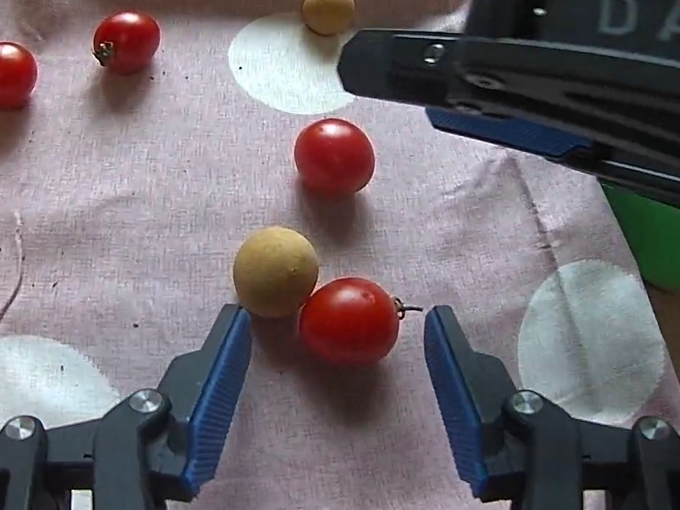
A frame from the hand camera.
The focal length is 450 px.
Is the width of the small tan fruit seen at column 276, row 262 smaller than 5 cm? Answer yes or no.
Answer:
Yes
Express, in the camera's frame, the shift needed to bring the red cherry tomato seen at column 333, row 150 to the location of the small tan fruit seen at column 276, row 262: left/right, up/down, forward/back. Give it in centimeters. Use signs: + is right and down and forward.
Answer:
[-1.6, +3.5, -2.7]
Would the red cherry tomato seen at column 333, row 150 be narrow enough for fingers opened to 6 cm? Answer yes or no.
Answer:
Yes
